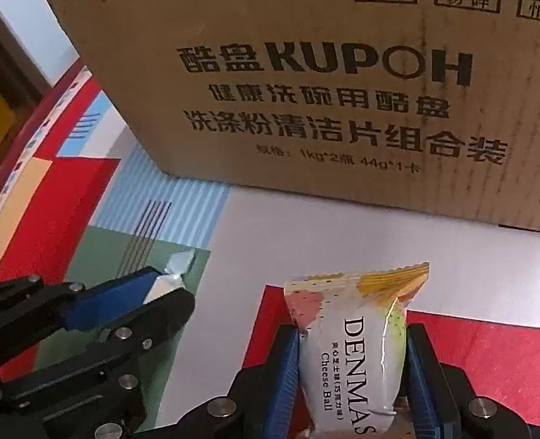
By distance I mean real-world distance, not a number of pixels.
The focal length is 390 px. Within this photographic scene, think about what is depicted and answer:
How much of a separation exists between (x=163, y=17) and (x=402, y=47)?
0.266ft

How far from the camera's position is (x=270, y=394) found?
0.08m

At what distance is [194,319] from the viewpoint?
0.18 meters

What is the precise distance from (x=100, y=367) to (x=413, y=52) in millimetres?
147

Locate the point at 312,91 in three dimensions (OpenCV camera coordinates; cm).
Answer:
(1.3, -4.3, 12.6)

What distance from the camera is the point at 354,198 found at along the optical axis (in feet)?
0.58

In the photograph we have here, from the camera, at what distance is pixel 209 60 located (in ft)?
0.43

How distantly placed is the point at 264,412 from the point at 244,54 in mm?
107

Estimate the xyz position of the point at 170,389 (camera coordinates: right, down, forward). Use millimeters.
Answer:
(-51, 80, 170)

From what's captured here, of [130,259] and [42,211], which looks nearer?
[130,259]

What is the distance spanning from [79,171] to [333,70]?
24.4 cm

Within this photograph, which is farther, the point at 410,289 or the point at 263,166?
the point at 263,166

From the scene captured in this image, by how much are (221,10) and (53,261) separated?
0.707 ft

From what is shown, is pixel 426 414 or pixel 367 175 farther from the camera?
pixel 367 175

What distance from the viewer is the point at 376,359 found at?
98mm

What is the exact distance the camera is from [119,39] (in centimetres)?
13.6

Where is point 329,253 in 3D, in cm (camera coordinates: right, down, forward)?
(2.8, 1.6, 17.8)

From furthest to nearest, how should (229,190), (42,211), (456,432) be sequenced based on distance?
1. (42,211)
2. (229,190)
3. (456,432)

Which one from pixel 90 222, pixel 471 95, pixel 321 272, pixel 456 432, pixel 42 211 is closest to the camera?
pixel 456 432

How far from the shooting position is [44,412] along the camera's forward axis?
0.10 meters

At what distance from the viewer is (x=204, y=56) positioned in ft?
0.42

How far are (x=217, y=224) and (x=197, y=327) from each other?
5.7 centimetres

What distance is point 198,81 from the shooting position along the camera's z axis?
143 millimetres
